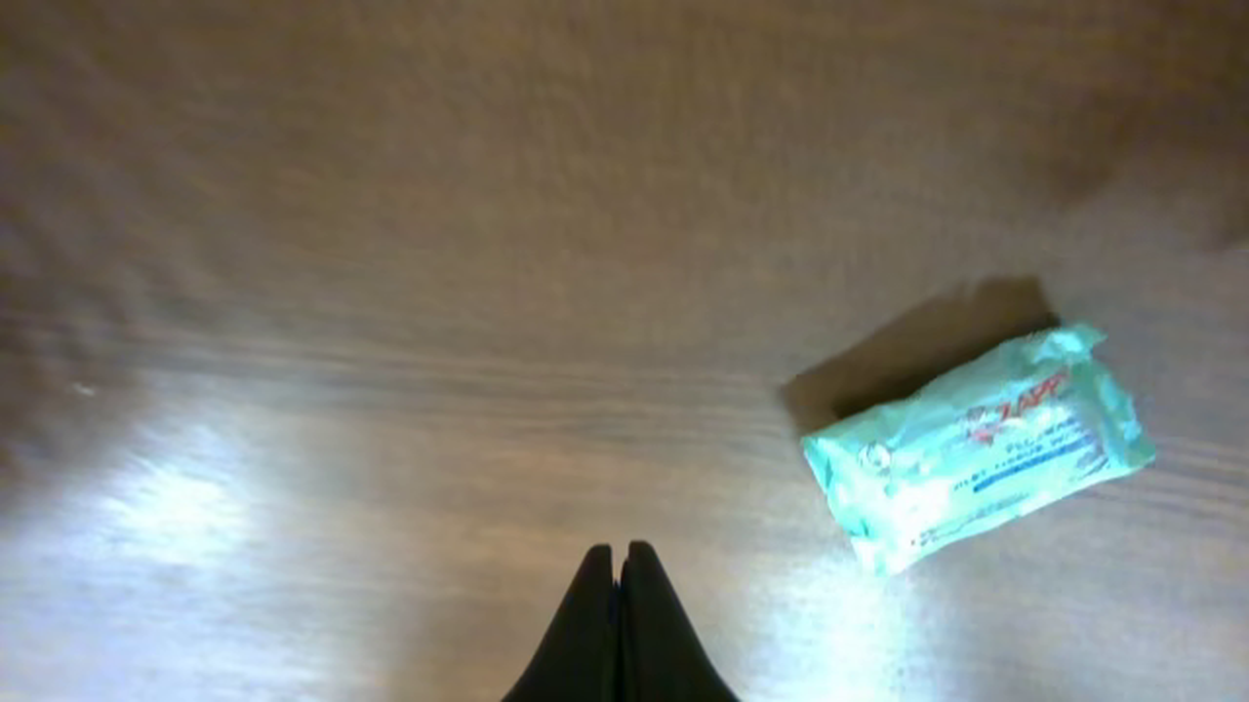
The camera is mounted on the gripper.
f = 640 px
Seen from the camera, the green packet lies at a depth of 23.5 cm.
Taking its longest dimension, the green packet measures about 12.0 cm.
